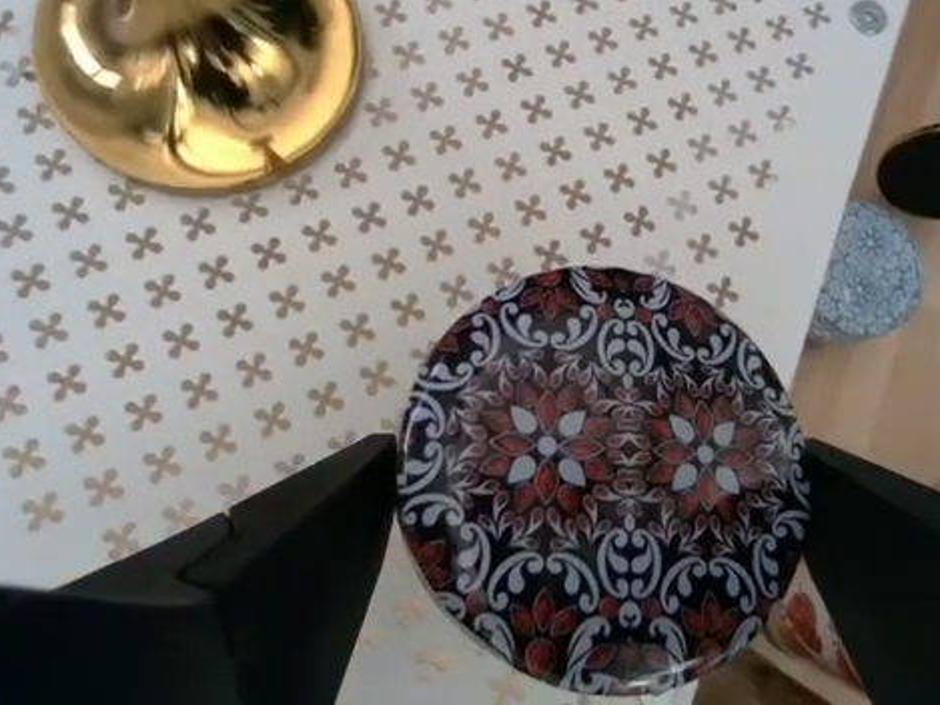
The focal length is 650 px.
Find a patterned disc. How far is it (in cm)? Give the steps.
Position in the image: (606, 487)
Endpoints: (399, 481), (802, 481)
Span in the image = 802 - 399 = 403 px
True span ~ 5.9 cm
Distance = focal length * true span / span in the image = 650 * 5.9 / 403 = 9.5 cm
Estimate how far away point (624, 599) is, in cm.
8.6
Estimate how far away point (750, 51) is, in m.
0.165
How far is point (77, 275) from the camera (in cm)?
13.2
